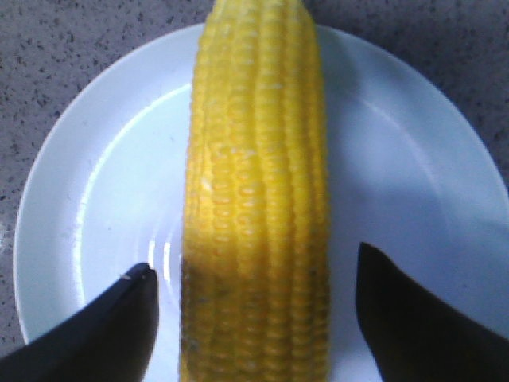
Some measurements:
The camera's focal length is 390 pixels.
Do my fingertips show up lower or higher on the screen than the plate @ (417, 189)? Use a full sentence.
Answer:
The fingertips are lower in the image.
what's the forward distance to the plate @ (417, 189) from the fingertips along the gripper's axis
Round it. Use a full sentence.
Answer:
Depth-wise, along the approach, the plate @ (417, 189) lies in front of the fingers by 0.04m.
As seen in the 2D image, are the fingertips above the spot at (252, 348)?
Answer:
Yes.
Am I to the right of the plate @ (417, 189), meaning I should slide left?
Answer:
no
